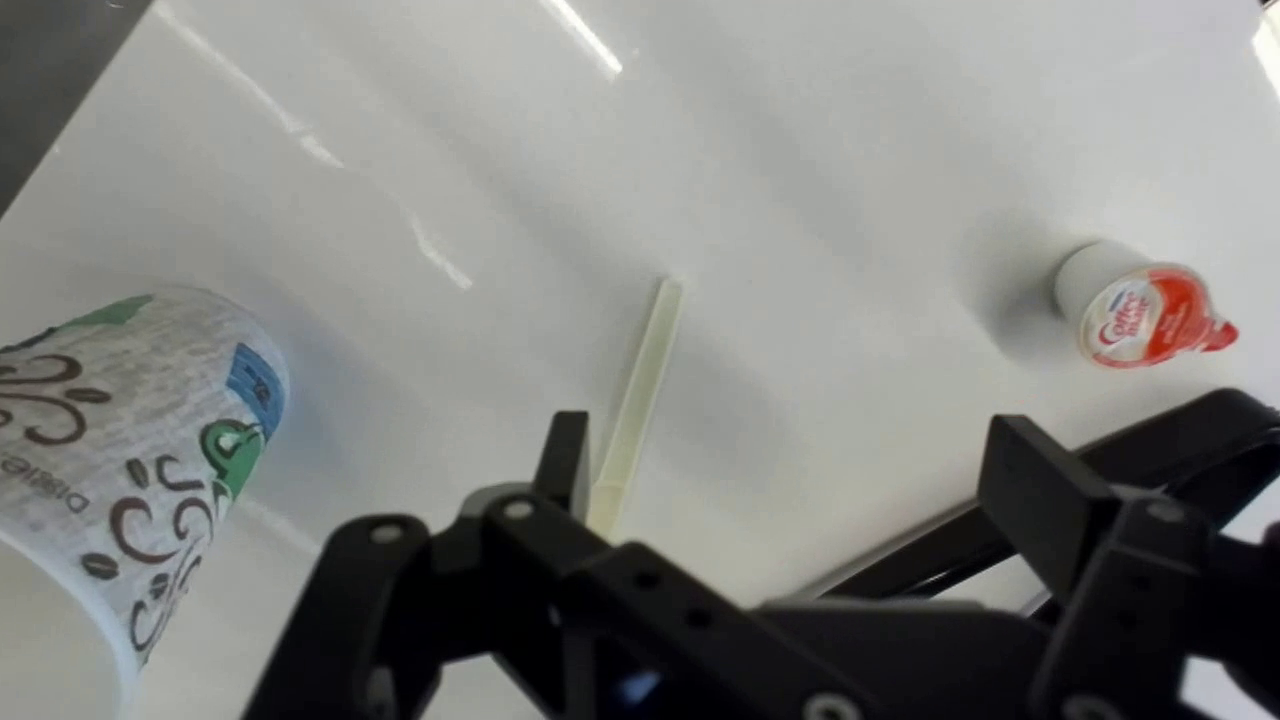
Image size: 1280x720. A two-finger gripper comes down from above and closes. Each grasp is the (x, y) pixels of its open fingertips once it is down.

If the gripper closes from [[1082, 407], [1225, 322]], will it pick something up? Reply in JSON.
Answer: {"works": false, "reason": "slips"}

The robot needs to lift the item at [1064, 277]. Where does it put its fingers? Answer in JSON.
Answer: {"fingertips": [[1045, 367], [1181, 221]]}

